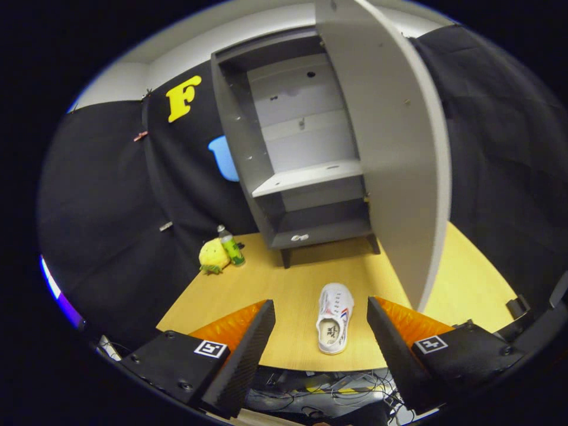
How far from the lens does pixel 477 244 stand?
0.692 m

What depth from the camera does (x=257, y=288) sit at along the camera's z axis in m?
0.608

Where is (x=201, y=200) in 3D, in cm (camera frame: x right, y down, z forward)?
(-44.7, -7.7, 97.8)

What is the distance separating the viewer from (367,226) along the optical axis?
55.1cm

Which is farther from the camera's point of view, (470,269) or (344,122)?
(344,122)

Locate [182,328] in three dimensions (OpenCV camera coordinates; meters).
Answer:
(-0.378, 0.434, 0.480)

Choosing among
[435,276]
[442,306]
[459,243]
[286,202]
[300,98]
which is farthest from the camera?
[286,202]

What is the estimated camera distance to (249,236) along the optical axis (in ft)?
3.334

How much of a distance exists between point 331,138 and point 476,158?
2.596 ft

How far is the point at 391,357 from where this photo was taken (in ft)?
0.208

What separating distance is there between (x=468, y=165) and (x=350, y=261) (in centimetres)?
90.7

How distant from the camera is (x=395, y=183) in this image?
0.860ft

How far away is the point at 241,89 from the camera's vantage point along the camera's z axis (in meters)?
0.571

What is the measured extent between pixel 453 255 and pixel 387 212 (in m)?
0.333

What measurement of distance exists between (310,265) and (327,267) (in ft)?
0.208

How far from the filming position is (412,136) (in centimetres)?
16.7

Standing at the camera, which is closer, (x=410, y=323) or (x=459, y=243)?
(x=410, y=323)

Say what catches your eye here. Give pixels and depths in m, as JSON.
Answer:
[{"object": "yellow plush toy", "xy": [213, 256], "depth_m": 0.749}, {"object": "pale shelf", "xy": [306, 176], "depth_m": 0.581}, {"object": "cabinet door", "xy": [395, 148], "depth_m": 0.224}, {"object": "grey shoe cabinet", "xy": [291, 148], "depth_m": 0.744}, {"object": "wooden desk", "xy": [291, 284], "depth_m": 0.578}, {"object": "single white low-top sneaker", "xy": [334, 318], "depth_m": 0.322}]
